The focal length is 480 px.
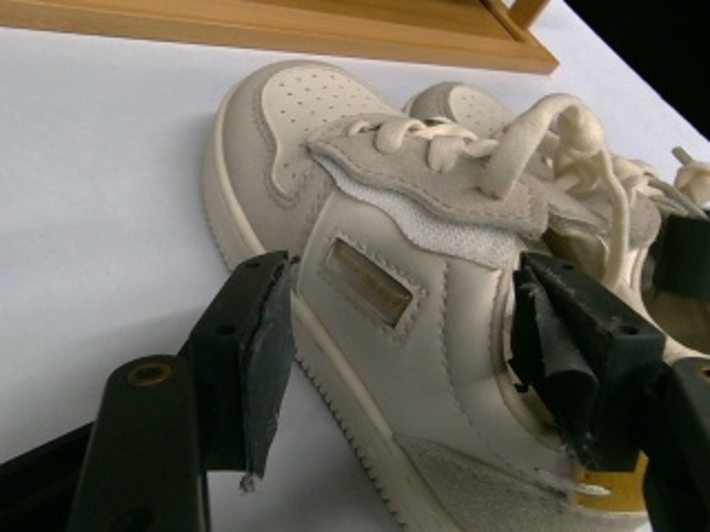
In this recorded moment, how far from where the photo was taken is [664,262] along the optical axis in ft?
0.405

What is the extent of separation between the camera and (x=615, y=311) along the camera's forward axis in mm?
73

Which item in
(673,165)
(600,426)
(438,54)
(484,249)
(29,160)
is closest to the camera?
(600,426)

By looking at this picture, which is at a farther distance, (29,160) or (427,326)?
(29,160)

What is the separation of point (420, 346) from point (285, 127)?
0.234ft

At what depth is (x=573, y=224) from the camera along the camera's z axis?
11.4cm

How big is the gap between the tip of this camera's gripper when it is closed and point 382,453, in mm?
38

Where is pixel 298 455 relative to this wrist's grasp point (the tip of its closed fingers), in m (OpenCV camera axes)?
(-0.026, 0.041, 0.007)

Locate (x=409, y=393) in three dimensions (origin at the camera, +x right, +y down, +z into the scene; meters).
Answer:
(0.012, 0.028, 0.106)

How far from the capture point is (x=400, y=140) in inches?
4.49

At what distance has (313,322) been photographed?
109 millimetres

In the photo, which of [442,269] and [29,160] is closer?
[442,269]

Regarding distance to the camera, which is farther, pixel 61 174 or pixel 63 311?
pixel 61 174

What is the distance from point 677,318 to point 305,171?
0.105 meters

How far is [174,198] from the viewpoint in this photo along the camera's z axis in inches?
5.81

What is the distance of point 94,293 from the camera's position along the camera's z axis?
4.75 inches

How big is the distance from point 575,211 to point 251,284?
7.8 centimetres

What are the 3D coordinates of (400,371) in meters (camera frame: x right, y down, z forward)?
(0.010, 0.023, 0.107)

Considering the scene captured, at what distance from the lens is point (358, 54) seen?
0.240 metres

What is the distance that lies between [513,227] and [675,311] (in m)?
0.064

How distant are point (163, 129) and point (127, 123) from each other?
11 millimetres

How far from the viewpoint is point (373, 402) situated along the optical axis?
4.46 inches

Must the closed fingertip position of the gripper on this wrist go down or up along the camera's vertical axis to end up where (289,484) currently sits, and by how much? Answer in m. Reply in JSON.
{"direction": "down", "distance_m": 0.046}

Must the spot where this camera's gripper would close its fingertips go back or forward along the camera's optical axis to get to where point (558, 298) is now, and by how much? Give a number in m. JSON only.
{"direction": "back", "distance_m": 0.031}

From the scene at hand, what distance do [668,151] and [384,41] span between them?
263 mm

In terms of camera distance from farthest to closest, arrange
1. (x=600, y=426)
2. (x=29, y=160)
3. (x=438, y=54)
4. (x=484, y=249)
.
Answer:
1. (x=438, y=54)
2. (x=29, y=160)
3. (x=484, y=249)
4. (x=600, y=426)

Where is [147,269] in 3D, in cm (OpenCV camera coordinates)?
(-5.6, 0.1, 13.1)
